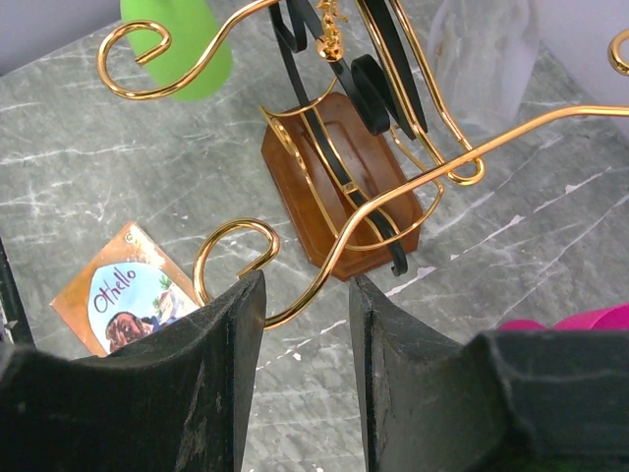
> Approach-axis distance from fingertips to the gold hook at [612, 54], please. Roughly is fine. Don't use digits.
ten centimetres
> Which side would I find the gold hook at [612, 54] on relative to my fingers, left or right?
right
